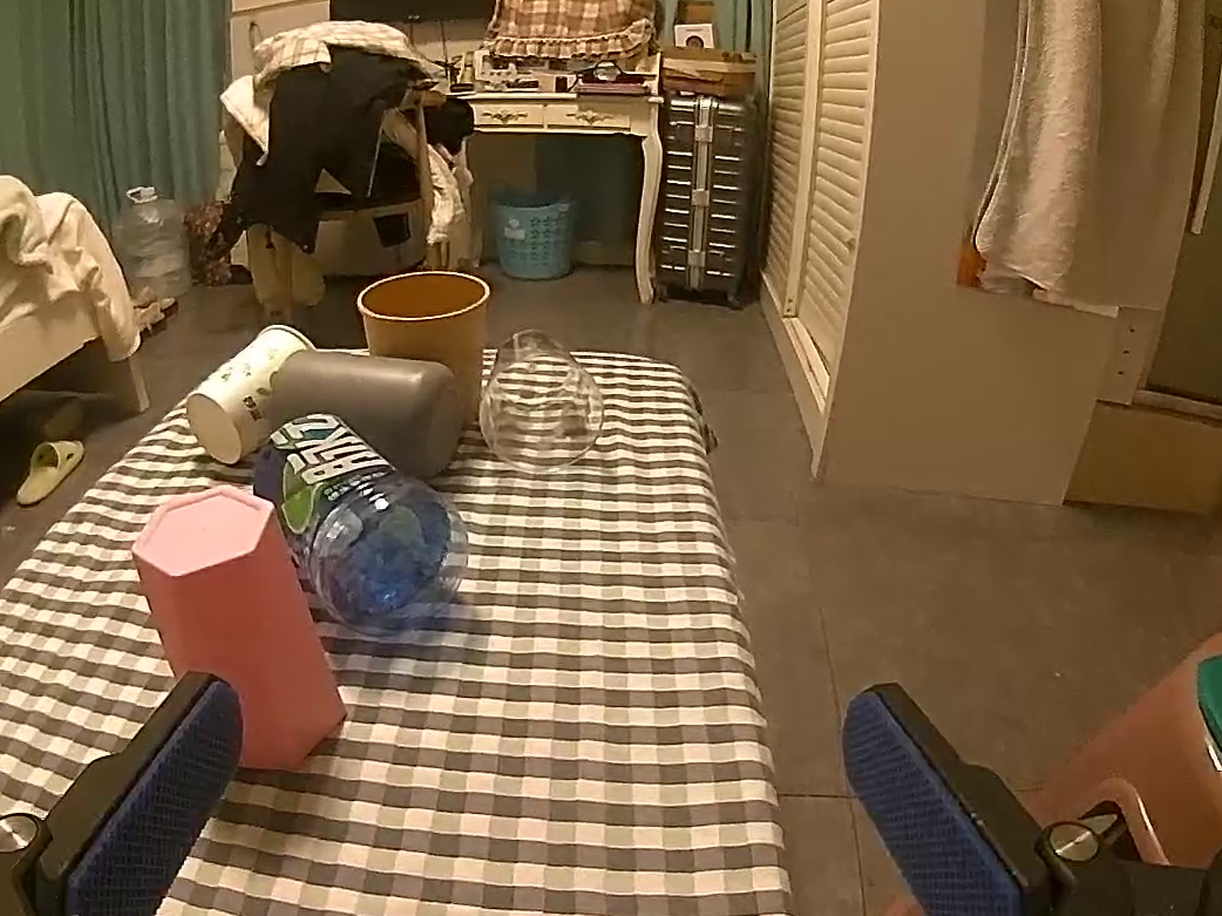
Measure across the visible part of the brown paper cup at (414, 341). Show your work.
Real size ≈ 7.6 cm
Opposite edges: (366, 337), (483, 348)
Apparent size = √((483 - 366)² + (348 - 337)²) = 118 px
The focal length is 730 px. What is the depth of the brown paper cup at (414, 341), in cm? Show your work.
Depth = focal length · real size / apparent size = 730 · 7.6 / 118 = 47.0 cm
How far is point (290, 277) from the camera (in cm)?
200.2
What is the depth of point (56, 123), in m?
2.63
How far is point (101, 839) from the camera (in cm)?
6.4
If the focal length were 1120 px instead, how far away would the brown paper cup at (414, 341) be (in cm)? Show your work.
Depth = focal length · real size / apparent size = 1120 · 7.6 / 118 = 72.1 cm
